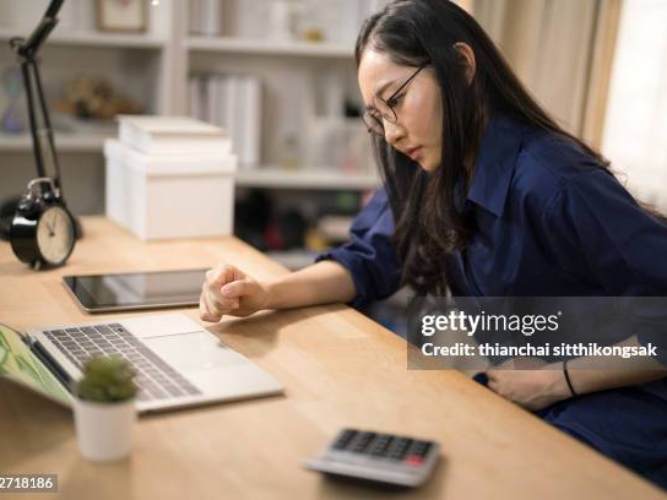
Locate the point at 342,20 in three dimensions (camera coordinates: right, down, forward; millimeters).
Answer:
(33, -813, 3056)

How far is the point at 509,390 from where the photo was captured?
1348mm

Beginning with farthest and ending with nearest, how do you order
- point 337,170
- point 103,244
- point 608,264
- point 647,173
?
point 337,170 → point 647,173 → point 103,244 → point 608,264

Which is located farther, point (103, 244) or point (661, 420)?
point (103, 244)

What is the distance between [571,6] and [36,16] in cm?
169

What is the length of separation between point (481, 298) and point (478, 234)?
0.12 m

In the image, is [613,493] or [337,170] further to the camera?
[337,170]

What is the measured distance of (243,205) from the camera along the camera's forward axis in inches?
120

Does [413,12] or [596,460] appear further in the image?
[413,12]

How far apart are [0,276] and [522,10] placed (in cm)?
176

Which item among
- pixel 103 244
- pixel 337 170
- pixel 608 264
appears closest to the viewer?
pixel 608 264

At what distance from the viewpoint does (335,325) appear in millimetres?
1367

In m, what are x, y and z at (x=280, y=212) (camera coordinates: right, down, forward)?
(-0.20, -0.14, 3.17)

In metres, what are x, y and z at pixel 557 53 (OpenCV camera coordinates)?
(0.68, -0.60, 2.64)

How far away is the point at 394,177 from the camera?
5.32 ft

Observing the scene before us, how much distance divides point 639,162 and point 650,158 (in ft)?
0.16

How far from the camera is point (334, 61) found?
3107mm

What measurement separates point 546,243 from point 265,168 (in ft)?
5.74

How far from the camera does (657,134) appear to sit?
244 centimetres

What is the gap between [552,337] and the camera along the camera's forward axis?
149 centimetres

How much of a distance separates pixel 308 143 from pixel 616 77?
1042 millimetres

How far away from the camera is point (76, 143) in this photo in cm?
270

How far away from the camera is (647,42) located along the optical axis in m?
2.46
